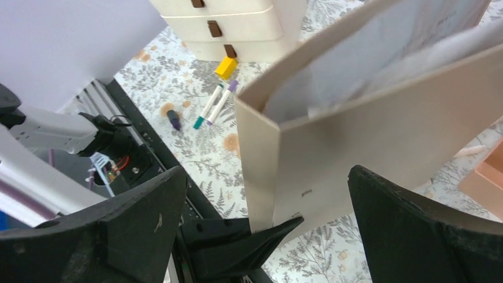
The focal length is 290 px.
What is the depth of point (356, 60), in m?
0.17
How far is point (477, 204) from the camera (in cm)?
42.7
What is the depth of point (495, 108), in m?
0.25
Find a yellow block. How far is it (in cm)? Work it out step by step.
Position in the image: (226, 67)
Endpoints: (220, 77), (232, 58)
Size in the image = sqrt((232 - 220)^2 + (77 - 58)^2) = 22 px
Real size: about 5.4 cm
Depth = focal length * real size / size in the image = 290 * 5.4 / 22 = 71.2 cm
